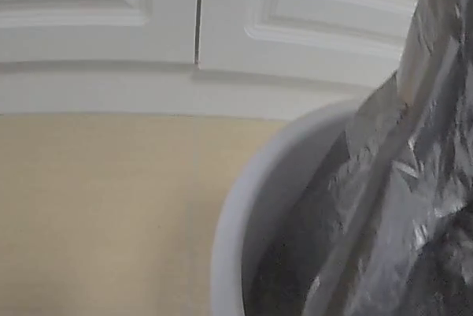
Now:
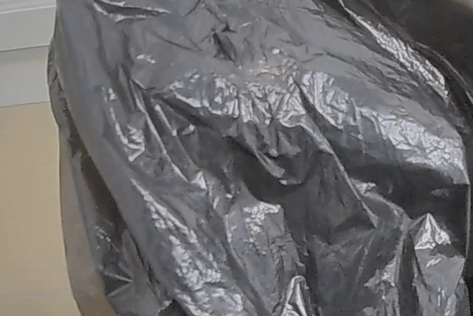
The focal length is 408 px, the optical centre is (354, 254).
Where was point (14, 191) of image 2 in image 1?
[10, 203]
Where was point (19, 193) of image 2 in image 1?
[15, 206]
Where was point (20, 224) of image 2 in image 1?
[15, 238]
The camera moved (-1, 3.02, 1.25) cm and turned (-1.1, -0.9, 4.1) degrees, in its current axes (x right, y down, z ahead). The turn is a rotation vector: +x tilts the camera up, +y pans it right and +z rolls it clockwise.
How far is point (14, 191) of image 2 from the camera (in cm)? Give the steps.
Same point in image 1: (10, 203)
Lens distortion: too large to triangulate
Depth by eye ≈ 34.5 cm
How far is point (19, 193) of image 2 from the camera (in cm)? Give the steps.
Same point in image 1: (15, 206)
Lens distortion: too large to triangulate
Depth by eye ≈ 34.5 cm
